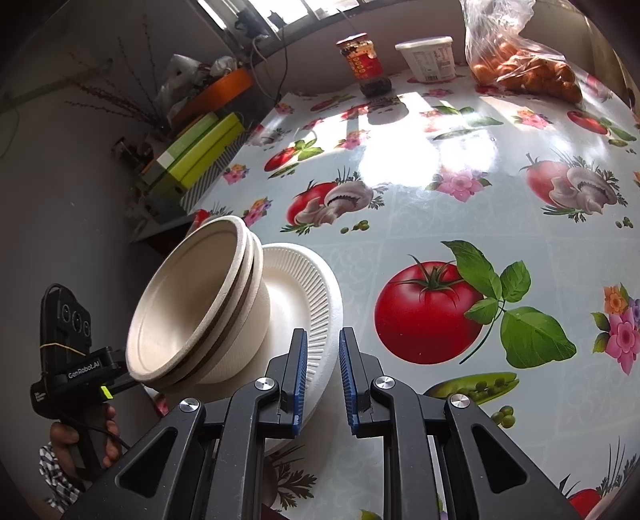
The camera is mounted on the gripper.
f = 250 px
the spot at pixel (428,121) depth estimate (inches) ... 9.8
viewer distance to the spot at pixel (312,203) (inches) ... 10.1
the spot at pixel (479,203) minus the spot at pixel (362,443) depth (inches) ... 1.8
